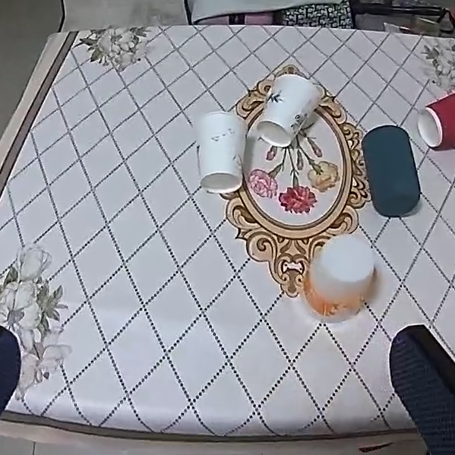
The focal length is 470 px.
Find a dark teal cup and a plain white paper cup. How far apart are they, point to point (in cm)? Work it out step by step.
Dark teal cup: at (390, 169), depth ~ 56.2 cm
Plain white paper cup: at (221, 149), depth ~ 58.8 cm
Gap in the image plane ~ 21.7 cm
Depth gap = 58.8 - 56.2 = 2.6 cm
Distance = sqrt(gap in the image plane**2 + depth gap**2) = sqrt(21.7**2 + 2.6**2) = 21.9 cm
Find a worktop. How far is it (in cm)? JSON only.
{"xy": [122, 270], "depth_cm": 55.4}
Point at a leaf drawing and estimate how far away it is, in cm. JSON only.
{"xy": [453, 62], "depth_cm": 78.3}
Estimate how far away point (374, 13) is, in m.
1.375
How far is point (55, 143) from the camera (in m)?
0.686
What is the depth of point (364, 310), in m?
0.509
